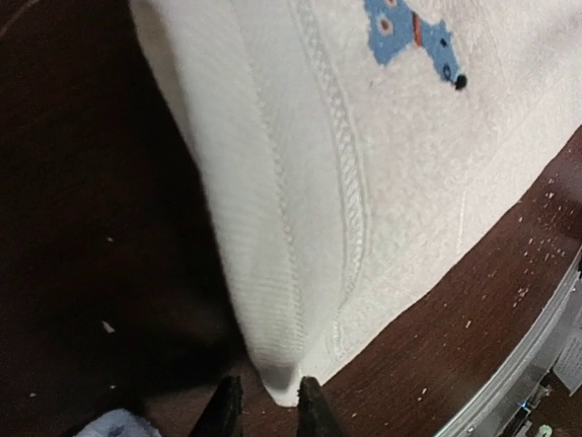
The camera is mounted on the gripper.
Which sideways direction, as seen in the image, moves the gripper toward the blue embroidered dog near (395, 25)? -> right
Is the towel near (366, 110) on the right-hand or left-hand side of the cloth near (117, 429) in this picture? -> right
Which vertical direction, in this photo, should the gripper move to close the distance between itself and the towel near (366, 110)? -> up
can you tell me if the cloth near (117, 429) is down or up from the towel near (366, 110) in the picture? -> down
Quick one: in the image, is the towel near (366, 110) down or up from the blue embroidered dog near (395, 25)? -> down
